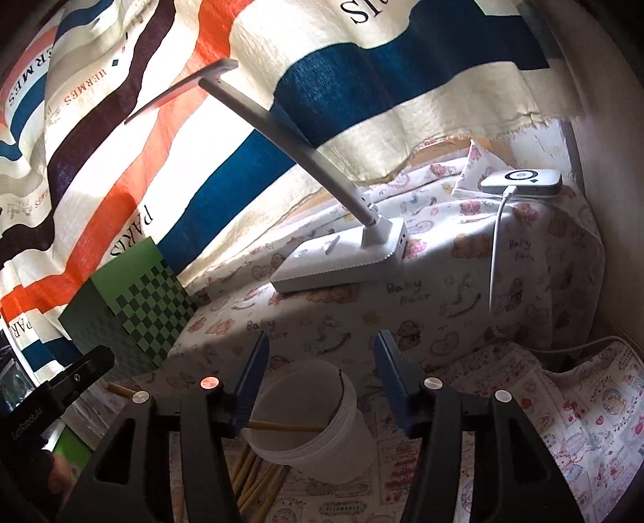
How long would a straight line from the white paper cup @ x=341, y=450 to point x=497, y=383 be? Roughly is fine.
17 centimeters
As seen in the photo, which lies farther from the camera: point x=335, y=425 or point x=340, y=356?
point x=340, y=356
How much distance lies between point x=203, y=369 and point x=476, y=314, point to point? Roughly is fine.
30 centimeters
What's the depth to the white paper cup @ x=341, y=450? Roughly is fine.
15 centimeters
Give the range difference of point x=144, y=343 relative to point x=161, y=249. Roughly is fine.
-11 centimeters
